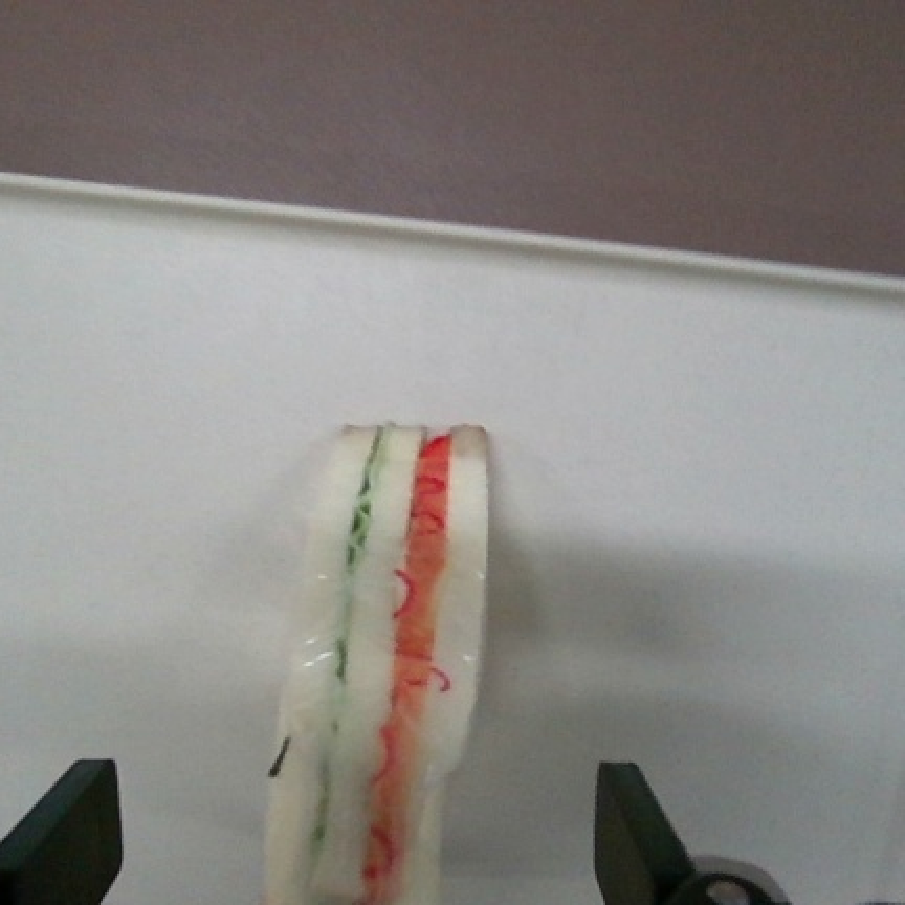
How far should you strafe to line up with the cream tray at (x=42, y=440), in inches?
left: 4.5 in
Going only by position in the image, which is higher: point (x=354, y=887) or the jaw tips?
the jaw tips
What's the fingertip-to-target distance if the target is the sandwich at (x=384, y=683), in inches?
1.7 in
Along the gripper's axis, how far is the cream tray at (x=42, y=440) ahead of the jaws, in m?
0.117 m
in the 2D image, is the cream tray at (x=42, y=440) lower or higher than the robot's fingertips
higher
